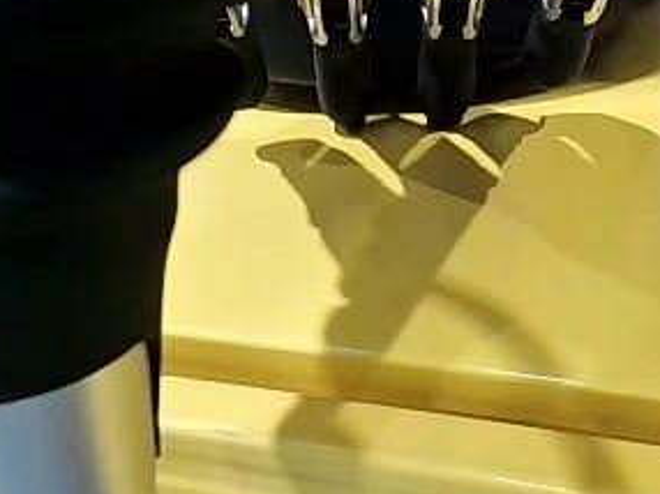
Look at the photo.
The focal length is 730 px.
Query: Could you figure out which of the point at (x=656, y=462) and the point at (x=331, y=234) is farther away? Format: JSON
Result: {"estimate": "point at (x=331, y=234)"}
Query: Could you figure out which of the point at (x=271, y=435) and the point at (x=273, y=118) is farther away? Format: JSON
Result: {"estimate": "point at (x=273, y=118)"}
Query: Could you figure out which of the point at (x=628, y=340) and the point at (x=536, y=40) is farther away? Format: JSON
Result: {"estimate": "point at (x=536, y=40)"}
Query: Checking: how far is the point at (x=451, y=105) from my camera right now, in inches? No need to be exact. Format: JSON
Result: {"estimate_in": 6}
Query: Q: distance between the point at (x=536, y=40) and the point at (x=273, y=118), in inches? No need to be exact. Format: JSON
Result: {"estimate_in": 3}
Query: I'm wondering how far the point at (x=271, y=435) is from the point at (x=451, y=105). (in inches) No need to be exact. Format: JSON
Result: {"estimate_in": 4}
